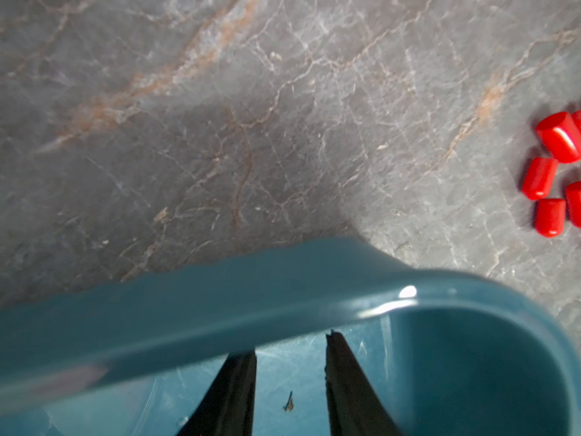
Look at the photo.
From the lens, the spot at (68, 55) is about 3.1 inches away.
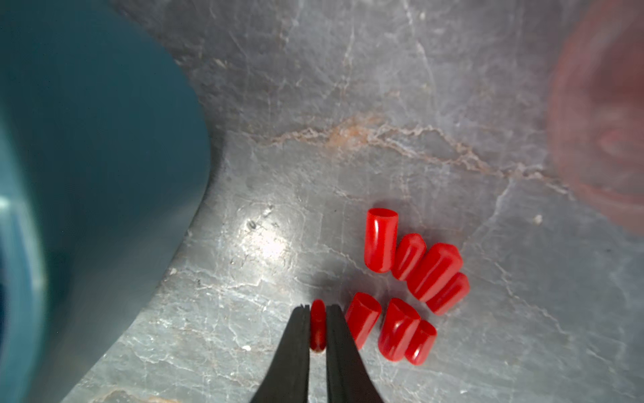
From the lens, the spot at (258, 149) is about 3.6 inches away.
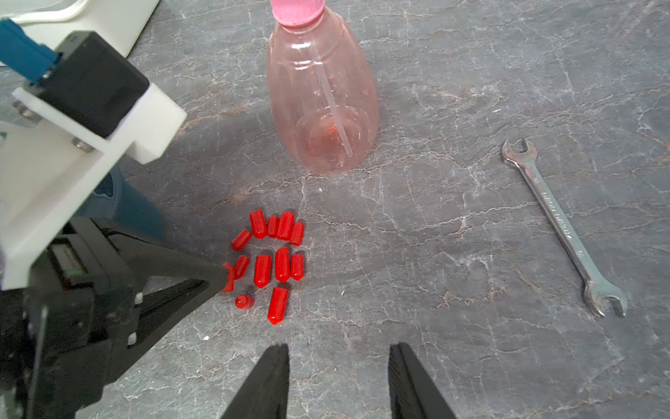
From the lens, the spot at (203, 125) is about 12.4 inches away.
